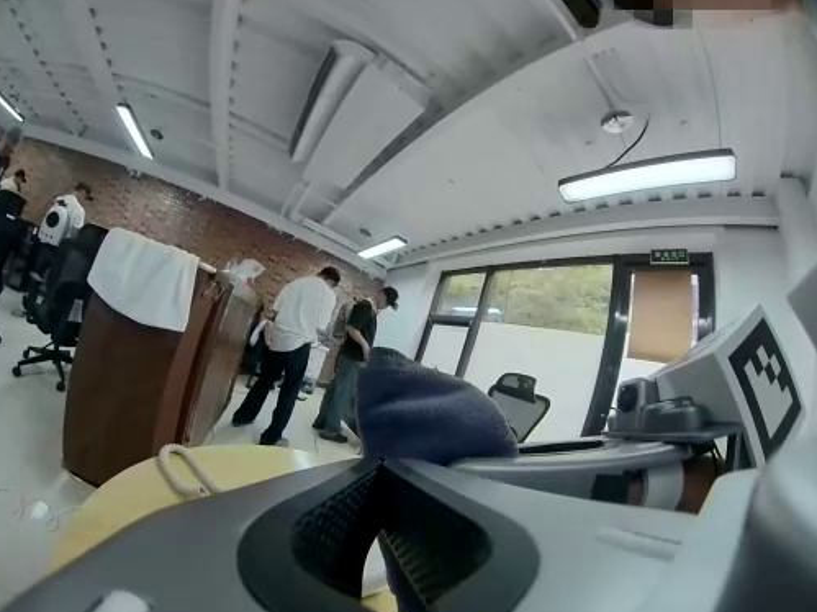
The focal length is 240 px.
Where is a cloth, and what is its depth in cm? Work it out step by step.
Position in the image: (423, 409)
Edges: (357, 401), (502, 414)
Size in the image = √((502 - 357)² + (414 - 401)²) = 146 px
Real size ≈ 7.7 cm
Depth = focal length · real size / size in the image = 240 · 7.7 / 146 = 12.7 cm
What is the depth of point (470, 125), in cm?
150.1
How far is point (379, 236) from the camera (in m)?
4.00
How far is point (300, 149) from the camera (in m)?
1.98
